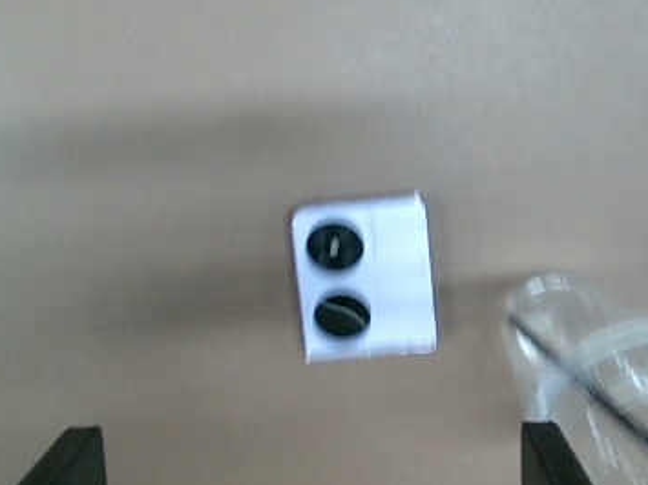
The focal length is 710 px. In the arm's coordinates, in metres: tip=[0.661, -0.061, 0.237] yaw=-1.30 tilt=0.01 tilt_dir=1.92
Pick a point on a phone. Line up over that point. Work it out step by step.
Phone: pixel (364, 281)
Going straight down, the gripper lands at: (342, 237)
Gap right in the picture: about 0.011 m
Gap up in the picture: about -0.025 m
Picture right, in the arm's axes = (cos(yaw), sin(yaw)) = (cos(-1.30), sin(-1.30)) = (0.267, -0.964)
Picture up, in the arm's axes = (-sin(yaw), cos(yaw)) = (0.964, 0.267)
Move = gap right * picture right + gap up * picture up = 0.011 * (0.267, -0.964) + (-0.025) * (0.964, 0.267) = (-0.021, -0.017) m
Target = tip + move = (0.661, -0.061) + (-0.021, -0.017) = (0.640, -0.078) m
Distance to move = sqrt((-0.021)^2 + (-0.017)^2) = 0.027 m
Lined up already (within 0.02 m)? 0.027 >= 0.02, so no
